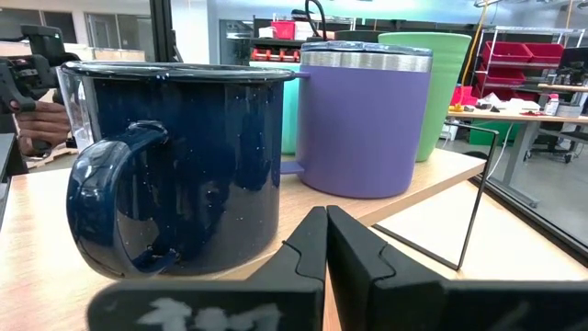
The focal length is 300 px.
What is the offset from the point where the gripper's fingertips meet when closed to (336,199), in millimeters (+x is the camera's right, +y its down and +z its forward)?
(19, 5, 107)

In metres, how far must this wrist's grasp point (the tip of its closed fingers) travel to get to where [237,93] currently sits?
0.056

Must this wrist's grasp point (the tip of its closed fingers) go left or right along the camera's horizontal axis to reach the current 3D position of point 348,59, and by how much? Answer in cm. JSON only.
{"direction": "right", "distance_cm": 2.2}

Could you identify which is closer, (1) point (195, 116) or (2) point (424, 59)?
(1) point (195, 116)

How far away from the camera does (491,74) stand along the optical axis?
14.484 ft

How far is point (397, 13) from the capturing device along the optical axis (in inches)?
184.95

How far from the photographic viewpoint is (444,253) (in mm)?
408

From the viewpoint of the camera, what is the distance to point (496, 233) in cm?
46.1

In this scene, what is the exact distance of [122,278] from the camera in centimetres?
9.8

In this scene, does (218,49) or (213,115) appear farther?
(218,49)

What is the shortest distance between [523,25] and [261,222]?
5.847 m

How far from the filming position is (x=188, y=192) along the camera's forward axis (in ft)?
0.380

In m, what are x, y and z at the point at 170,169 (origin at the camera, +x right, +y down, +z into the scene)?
(-0.047, 0.001, 0.111)

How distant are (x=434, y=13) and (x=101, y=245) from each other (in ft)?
18.838

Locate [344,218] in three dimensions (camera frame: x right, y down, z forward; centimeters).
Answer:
(1.5, 1.6, 9.1)

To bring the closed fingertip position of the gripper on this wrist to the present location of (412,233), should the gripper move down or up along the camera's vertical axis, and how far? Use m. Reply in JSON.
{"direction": "down", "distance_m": 0.083}

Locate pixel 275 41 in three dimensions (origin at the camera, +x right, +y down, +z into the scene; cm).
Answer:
(-15.2, -94.0, 222.1)

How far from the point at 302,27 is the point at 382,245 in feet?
7.927

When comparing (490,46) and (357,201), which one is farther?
(490,46)

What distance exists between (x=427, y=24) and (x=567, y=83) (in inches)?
84.17

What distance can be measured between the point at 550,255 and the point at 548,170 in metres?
3.982

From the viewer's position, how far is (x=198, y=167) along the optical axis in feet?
0.373

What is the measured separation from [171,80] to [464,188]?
668 millimetres

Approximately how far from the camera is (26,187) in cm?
21.5

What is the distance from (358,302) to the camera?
0.219ft

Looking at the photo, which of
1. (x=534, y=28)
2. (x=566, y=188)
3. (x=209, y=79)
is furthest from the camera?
(x=534, y=28)

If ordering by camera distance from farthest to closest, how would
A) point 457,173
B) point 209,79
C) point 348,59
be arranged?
1. point 457,173
2. point 348,59
3. point 209,79
